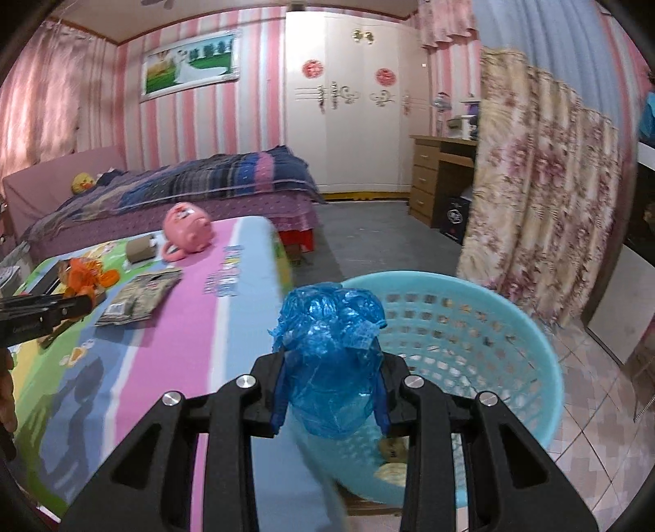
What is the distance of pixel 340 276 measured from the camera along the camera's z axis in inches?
50.34

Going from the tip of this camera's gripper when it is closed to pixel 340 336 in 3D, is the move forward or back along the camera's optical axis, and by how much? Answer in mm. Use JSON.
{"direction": "back", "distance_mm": 40}

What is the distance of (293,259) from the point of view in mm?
1290

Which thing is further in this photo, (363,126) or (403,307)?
(363,126)

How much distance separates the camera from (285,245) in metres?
1.22

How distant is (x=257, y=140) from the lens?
264.4 centimetres

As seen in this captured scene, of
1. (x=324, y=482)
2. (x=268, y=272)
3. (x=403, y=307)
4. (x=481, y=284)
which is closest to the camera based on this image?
(x=324, y=482)

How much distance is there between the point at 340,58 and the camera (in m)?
1.86

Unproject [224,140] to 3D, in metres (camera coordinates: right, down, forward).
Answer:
(-1.237, -1.528, 2.550)

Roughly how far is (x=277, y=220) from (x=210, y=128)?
2.25 m

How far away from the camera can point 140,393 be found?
151 mm

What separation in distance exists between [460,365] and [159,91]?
142.68 inches

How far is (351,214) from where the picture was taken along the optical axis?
7.157 ft

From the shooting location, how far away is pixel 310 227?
111.4cm

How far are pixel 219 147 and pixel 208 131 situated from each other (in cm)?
25.9

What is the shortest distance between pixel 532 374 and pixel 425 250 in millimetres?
1473

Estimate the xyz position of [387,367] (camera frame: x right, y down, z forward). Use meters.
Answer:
(0.022, 0.037, 0.087)

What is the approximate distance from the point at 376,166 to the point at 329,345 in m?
2.68

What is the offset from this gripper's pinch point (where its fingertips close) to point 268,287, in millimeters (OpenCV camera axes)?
(-73, -13, 169)

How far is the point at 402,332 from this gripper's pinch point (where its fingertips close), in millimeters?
211

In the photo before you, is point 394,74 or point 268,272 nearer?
point 268,272

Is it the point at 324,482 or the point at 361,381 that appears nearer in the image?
the point at 361,381

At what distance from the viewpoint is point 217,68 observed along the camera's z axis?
2.04m

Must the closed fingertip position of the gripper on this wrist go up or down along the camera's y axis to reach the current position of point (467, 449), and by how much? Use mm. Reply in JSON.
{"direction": "down", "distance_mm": 18}

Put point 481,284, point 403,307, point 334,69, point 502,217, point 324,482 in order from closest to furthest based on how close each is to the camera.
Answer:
point 324,482, point 403,307, point 502,217, point 481,284, point 334,69

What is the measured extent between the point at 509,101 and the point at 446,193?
57.96 inches

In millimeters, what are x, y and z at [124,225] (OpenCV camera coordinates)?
(-1041, -220, 963)
